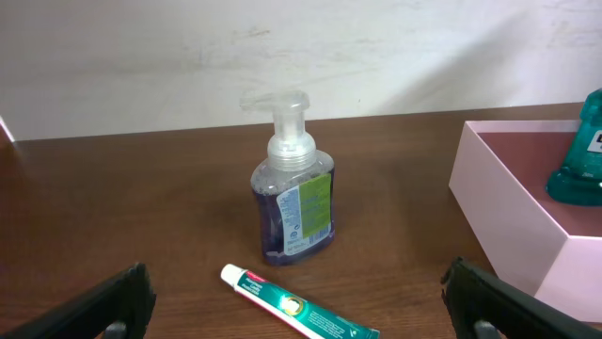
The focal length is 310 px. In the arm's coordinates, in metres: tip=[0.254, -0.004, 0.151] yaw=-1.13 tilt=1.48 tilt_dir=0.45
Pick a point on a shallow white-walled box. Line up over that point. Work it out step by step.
Shallow white-walled box: pixel (538, 234)
Where the gripper would land: below the picture
Error right in the picture ≈ 0.166 m
Error up in the picture ≈ 0.099 m
Picture right, in the arm's axes = (cos(yaw), sin(yaw)) = (cos(-1.13), sin(-1.13)) = (0.427, -0.904)
Picture up, in the arm's axes = (-sin(yaw), cos(yaw)) = (0.904, 0.427)
Move = error right × picture right + error up × picture up = 0.166 × (0.427, -0.904) + 0.099 × (0.904, 0.427) = (0.160, -0.108) m
Goal = tip + move = (0.254, -0.004) + (0.160, -0.108) = (0.414, -0.112) m
Length of the move = √(0.160² + (-0.108)²) = 0.193 m
Lined up already (within 0.02 m)? 0.193 ≥ 0.02, so no
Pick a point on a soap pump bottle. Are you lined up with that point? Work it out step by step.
Soap pump bottle: pixel (293, 175)
Where the gripper would land: below the picture
Error right in the picture ≈ -0.010 m
Error up in the picture ≈ 0.152 m
Picture right, in the arm's axes = (cos(yaw), sin(yaw)) = (cos(-1.13), sin(-1.13)) = (0.427, -0.904)
Picture up, in the arm's axes = (-sin(yaw), cos(yaw)) = (0.904, 0.427)
Move = error right × picture right + error up × picture up = -0.010 × (0.427, -0.904) + 0.152 × (0.904, 0.427) = (0.133, 0.074) m
Goal = tip + move = (0.254, -0.004) + (0.133, 0.074) = (0.387, 0.070) m
Length of the move = √(0.133² + 0.074²) = 0.152 m
Lined up (within 0.02 m)? 0.152 ≥ 0.02, so no
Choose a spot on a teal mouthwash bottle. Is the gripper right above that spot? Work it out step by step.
Teal mouthwash bottle: pixel (574, 187)
Where the gripper would land: below the picture
Error right in the picture ≈ 0.286 m
Error up in the picture ≈ 0.206 m
Picture right, in the arm's axes = (cos(yaw), sin(yaw)) = (cos(-1.13), sin(-1.13)) = (0.427, -0.904)
Picture up, in the arm's axes = (-sin(yaw), cos(yaw)) = (0.904, 0.427)
Move = error right × picture right + error up × picture up = 0.286 × (0.427, -0.904) + 0.206 × (0.904, 0.427) = (0.308, -0.171) m
Goal = tip + move = (0.254, -0.004) + (0.308, -0.171) = (0.562, -0.175) m
Length of the move = √(0.308² + (-0.171)²) = 0.352 m
Lined up (within 0.02 m)? 0.352 ≥ 0.02, so no
